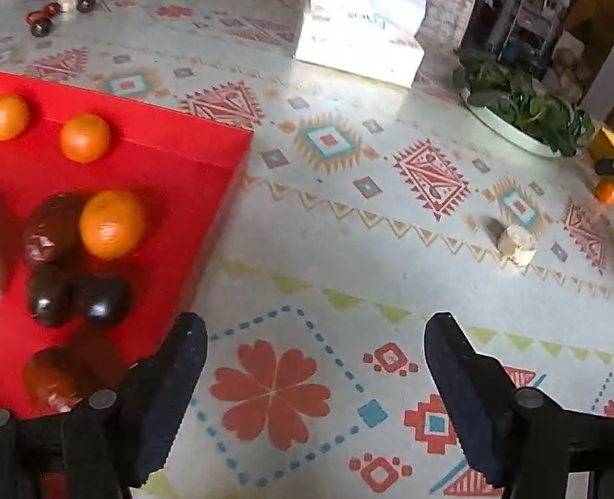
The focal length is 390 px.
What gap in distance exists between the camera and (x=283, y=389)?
0.579ft

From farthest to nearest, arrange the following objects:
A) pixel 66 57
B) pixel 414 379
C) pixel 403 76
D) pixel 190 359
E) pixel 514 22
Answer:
1. pixel 514 22
2. pixel 403 76
3. pixel 66 57
4. pixel 414 379
5. pixel 190 359

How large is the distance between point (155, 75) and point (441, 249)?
0.944ft

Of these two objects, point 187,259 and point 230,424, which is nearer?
point 230,424

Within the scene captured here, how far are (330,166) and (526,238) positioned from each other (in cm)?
16.0

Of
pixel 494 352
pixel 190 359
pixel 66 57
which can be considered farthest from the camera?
pixel 66 57

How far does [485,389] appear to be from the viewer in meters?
0.079

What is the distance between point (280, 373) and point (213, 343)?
3.5 centimetres

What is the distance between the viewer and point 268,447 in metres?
0.157

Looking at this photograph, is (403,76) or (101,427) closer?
(101,427)

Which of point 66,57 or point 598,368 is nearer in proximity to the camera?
point 598,368

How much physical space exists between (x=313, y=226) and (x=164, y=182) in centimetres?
9.8

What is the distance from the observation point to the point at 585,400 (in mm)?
203

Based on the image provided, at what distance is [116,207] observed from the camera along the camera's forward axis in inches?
6.94

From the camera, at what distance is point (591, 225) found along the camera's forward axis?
0.344 metres

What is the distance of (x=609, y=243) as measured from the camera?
33.3cm

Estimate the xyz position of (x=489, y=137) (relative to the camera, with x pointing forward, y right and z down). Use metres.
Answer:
(0.399, 0.207, -0.124)

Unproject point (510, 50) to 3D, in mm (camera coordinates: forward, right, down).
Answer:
(3127, 2007, -1913)

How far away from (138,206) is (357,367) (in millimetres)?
137

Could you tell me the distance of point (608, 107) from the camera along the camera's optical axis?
84.70 inches

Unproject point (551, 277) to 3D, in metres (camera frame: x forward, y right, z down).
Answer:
(0.272, 0.195, 0.027)

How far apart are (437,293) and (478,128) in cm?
26.2

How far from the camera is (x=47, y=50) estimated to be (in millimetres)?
312
